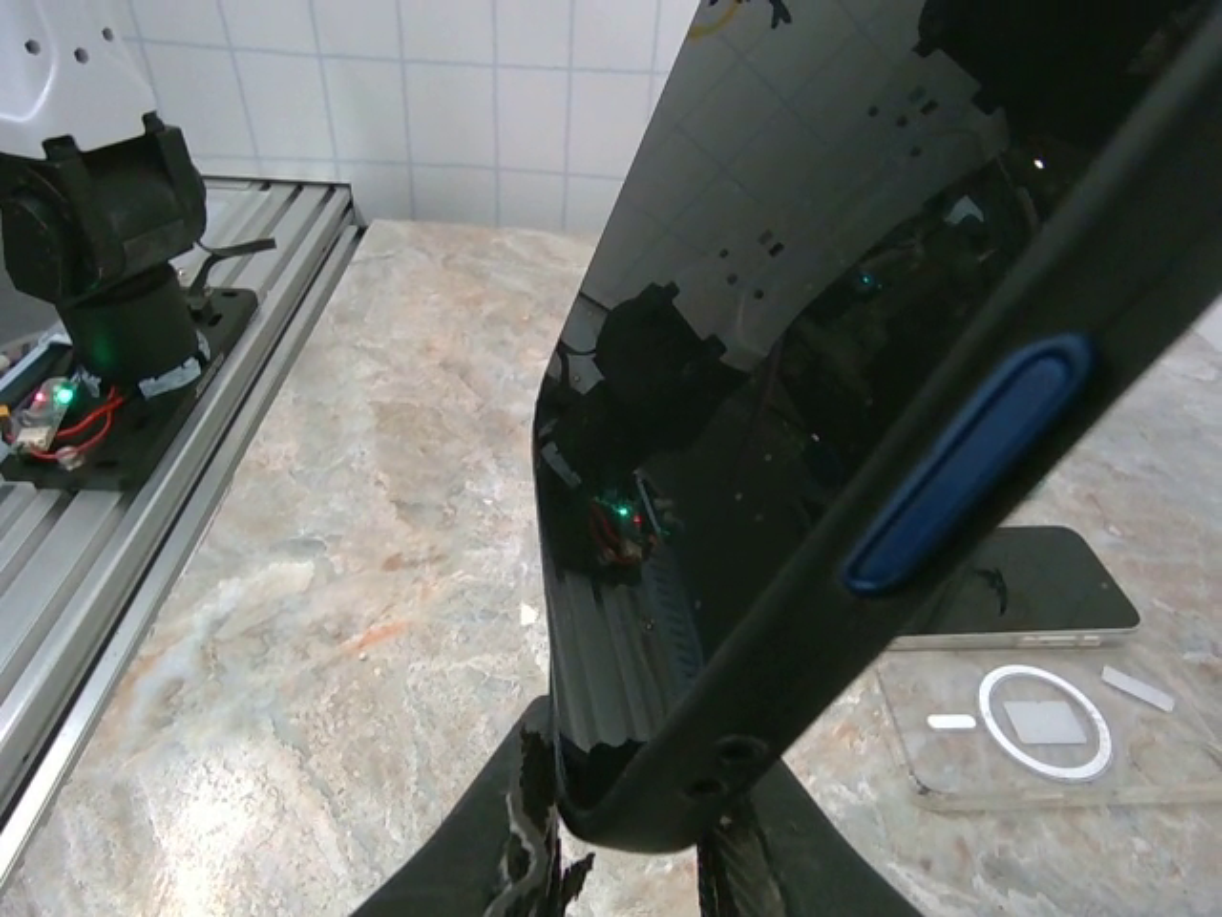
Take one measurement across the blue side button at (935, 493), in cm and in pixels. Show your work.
True size ~ 2.1 cm
Opposite edges: (850, 587), (1081, 334)
Size in the image = sqrt((1081 - 850)**2 + (587 - 334)**2) = 343 px
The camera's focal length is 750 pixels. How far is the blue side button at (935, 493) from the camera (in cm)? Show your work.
Depth = focal length * true size / size in the image = 750 * 2.1 / 343 = 4.6 cm
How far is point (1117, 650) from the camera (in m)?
0.357
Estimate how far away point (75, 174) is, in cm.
33.6
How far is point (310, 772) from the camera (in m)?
0.281
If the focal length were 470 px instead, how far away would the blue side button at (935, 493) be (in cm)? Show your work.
Depth = focal length * true size / size in the image = 470 * 2.1 / 343 = 2.9 cm
